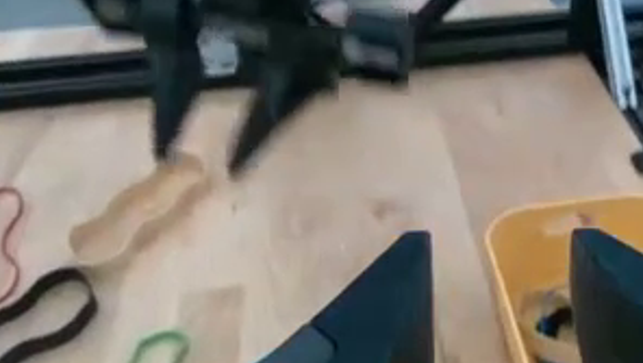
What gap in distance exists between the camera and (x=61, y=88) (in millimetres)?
794

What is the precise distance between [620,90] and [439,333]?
35.1 cm

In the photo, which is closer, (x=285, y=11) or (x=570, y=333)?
(x=285, y=11)

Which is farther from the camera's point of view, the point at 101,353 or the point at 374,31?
the point at 101,353

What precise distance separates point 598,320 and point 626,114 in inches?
25.89

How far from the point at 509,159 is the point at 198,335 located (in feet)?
1.024

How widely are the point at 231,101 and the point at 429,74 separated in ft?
0.707

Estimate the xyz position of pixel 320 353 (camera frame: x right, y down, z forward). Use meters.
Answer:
(0.000, 0.016, 0.070)

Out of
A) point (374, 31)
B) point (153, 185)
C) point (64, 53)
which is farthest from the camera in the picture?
point (64, 53)

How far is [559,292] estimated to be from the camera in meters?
0.509

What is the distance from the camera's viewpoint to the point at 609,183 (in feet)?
1.987

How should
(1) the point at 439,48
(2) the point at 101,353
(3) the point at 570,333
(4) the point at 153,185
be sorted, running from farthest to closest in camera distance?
(1) the point at 439,48 → (4) the point at 153,185 → (2) the point at 101,353 → (3) the point at 570,333

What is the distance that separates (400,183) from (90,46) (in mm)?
437

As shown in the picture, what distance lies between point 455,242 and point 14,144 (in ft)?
1.482

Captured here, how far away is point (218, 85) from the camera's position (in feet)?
2.589

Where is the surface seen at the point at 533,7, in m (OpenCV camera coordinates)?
(0.267, -0.219, 0.848)

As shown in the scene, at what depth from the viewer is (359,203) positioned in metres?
0.625

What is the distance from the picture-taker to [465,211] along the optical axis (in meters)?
0.602

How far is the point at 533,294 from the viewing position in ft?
1.682

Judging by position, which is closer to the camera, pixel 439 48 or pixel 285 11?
pixel 285 11

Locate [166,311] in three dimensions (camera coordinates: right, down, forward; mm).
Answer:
(-113, 97, 561)

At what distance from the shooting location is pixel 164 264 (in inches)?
23.58

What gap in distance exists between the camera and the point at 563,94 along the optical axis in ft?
2.341
